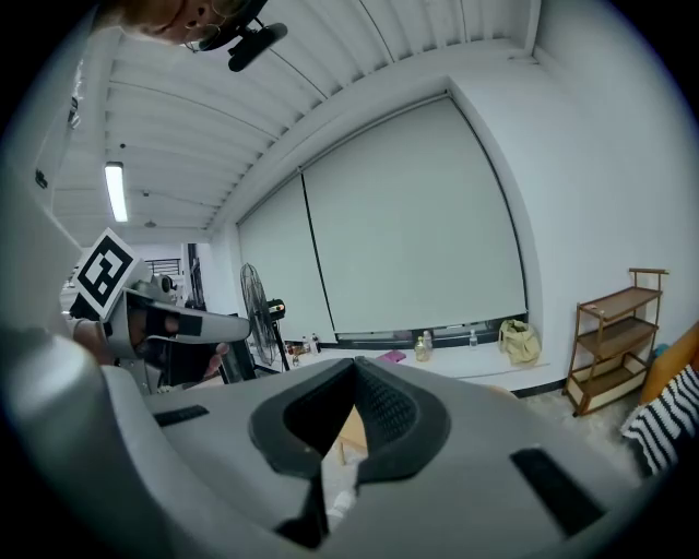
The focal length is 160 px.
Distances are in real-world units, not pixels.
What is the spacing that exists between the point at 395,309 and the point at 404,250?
49.4 centimetres

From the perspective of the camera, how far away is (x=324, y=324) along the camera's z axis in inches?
69.11

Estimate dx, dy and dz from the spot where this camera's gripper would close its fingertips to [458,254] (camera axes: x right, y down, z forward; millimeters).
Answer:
(788, -225, 975)

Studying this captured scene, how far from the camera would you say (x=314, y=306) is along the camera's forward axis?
5.920 ft

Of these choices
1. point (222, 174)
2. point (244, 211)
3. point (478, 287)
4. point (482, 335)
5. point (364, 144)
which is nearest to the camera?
point (478, 287)

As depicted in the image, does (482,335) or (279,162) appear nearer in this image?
(482,335)

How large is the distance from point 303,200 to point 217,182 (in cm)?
154.8

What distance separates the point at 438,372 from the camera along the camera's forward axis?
102.1cm

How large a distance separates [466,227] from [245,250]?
3.077 metres

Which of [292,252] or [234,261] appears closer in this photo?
[292,252]

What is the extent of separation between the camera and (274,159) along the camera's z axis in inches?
64.86

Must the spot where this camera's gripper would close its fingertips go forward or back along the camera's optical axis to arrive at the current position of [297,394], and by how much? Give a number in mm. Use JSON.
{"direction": "back", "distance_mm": 49}

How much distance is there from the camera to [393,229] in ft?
4.266

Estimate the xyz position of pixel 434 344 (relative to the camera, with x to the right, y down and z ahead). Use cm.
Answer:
(73.8, 59.2, 133.0)

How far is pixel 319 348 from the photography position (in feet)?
5.982

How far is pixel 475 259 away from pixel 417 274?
1.466 feet

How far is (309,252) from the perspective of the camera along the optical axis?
177.6 cm

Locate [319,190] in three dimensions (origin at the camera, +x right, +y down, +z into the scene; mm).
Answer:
(-346, -948, 1639)

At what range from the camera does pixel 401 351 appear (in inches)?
55.69

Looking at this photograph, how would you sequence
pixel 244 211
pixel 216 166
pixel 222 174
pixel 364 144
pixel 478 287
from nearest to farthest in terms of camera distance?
pixel 478 287 → pixel 364 144 → pixel 216 166 → pixel 222 174 → pixel 244 211

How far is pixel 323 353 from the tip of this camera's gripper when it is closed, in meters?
1.863

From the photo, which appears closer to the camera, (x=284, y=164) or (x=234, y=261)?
(x=284, y=164)

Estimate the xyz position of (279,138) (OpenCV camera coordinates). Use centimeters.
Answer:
(-88.1, -170.7, 155.1)

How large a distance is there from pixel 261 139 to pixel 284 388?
8.135 feet

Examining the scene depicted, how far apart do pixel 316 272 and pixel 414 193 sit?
1.213m

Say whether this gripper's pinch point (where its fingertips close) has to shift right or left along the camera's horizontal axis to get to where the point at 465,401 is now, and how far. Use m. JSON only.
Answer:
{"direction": "right", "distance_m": 0.053}

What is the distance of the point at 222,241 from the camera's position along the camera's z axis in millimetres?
2649
